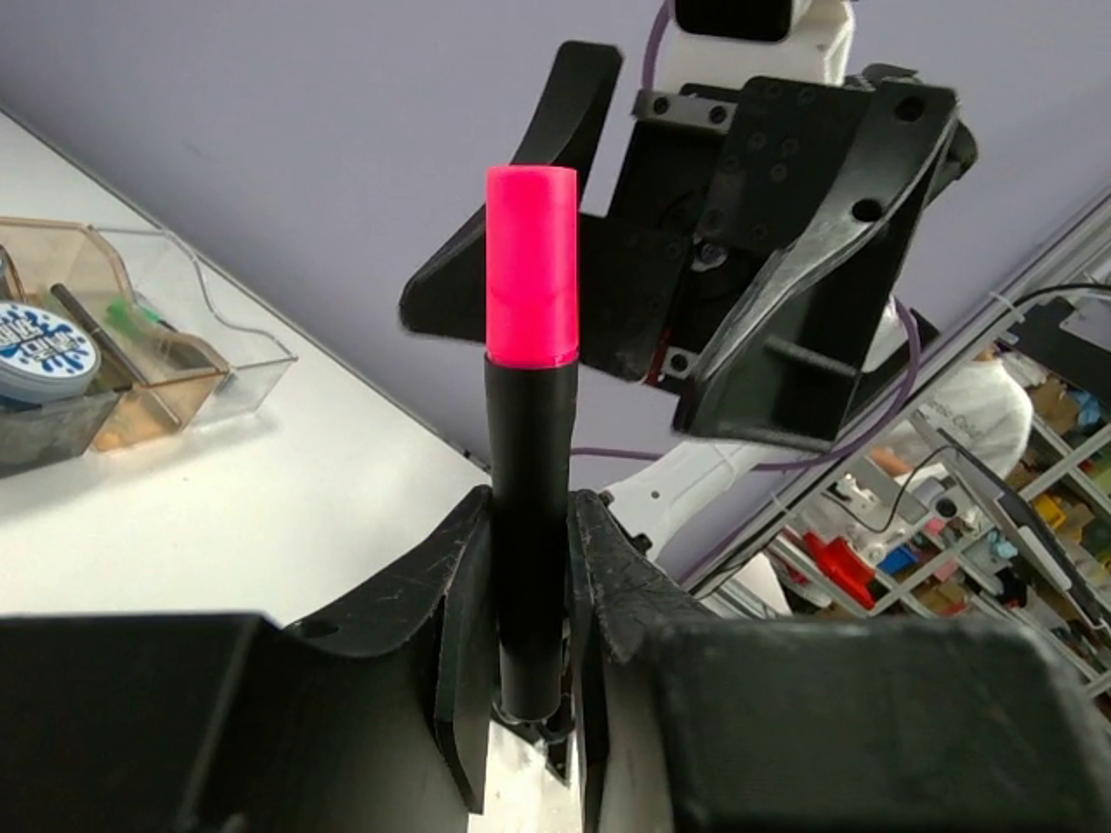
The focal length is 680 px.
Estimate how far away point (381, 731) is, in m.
0.050
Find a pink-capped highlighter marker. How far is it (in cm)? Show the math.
Pixel: (530, 198)
Endpoints: (492, 443), (570, 443)
Size in the image = 570 - 492 = 78 px
Actual size ≈ 1.4 cm
Depth = focal length × actual size / size in the image = 680 × 1.4 / 78 = 12.2 cm
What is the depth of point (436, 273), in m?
0.174
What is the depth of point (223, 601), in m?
0.423
